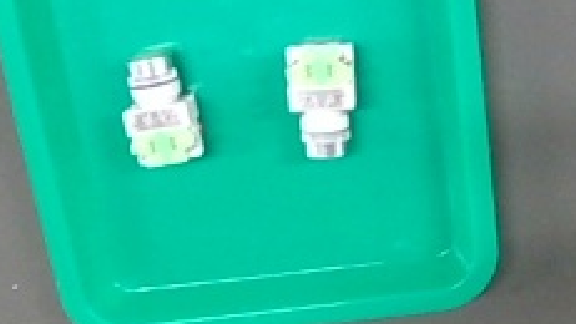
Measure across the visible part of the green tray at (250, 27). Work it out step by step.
True size ≈ 26.2 cm
Edges: (4, 56), (474, 1)
Size in the image = √((474 - 4)² + (56 - 1)²) = 473 px
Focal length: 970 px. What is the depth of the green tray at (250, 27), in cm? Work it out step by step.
Depth = focal length × true size / size in the image = 970 × 26.2 / 473 = 53.7 cm
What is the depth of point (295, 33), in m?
0.559
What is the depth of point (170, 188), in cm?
58.7
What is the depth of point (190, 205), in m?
0.591
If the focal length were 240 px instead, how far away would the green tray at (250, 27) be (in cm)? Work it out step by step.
Depth = focal length × true size / size in the image = 240 × 26.2 / 473 = 13.3 cm
